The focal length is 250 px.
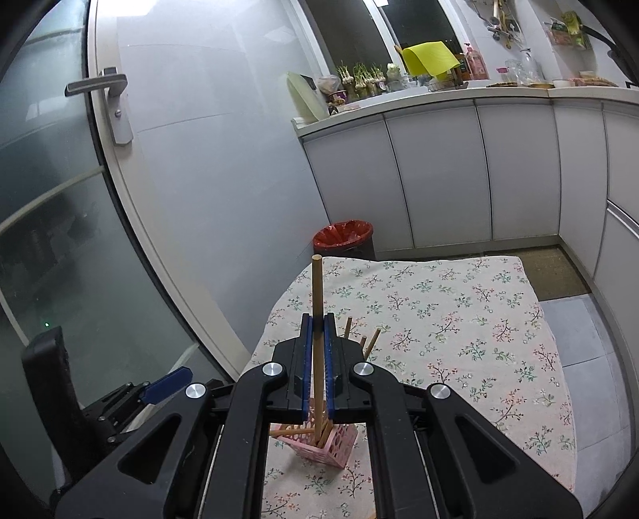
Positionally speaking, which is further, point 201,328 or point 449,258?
point 449,258

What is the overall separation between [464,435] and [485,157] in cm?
109.5

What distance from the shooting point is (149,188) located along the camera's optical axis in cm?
33.7

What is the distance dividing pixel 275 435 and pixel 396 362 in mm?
249

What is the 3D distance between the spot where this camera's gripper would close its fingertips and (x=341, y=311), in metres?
0.45

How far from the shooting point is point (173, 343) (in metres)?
0.38

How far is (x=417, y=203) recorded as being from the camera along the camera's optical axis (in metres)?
1.02

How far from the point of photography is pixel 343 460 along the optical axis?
0.26 meters

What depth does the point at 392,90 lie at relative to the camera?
123.5cm

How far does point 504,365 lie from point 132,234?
2.127ft

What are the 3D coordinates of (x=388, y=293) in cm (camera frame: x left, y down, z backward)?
(-16.3, 7.7, -56.2)

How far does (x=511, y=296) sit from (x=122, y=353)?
73.5 centimetres

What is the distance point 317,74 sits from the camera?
1.36 meters

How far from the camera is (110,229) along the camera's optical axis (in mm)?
286

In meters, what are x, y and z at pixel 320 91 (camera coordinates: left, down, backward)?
(-0.006, -1.098, -1.326)

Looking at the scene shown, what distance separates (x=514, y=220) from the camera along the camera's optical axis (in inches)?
33.81

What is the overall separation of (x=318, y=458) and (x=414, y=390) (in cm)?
29.9

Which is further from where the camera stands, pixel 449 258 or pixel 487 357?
pixel 449 258

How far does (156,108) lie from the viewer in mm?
435

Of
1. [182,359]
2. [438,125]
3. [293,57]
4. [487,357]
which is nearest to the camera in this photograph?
[487,357]

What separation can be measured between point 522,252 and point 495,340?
2.967 feet

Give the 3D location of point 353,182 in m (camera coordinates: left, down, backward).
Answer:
(-0.156, -0.360, -1.083)

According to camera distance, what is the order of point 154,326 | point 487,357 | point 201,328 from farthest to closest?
point 201,328
point 154,326
point 487,357

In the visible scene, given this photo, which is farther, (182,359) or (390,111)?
(390,111)

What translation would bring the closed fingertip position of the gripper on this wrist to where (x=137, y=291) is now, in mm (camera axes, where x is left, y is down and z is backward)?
(305, 15, -198)

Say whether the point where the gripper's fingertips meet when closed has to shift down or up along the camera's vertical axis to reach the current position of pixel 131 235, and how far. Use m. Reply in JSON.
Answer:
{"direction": "up", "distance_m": 0.078}

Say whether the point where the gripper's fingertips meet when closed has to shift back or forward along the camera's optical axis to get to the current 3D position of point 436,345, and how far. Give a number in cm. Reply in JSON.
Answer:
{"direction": "forward", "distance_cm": 26.4}
